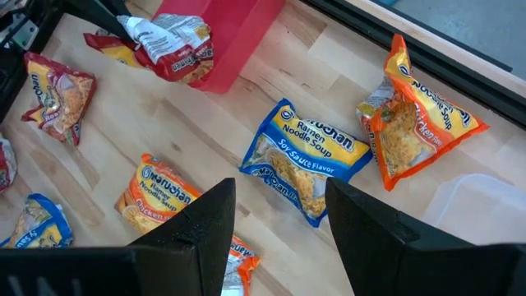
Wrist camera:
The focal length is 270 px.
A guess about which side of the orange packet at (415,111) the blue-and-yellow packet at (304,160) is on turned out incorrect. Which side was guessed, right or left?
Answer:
Right.
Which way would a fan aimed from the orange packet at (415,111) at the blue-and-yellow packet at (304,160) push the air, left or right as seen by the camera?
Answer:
Left.
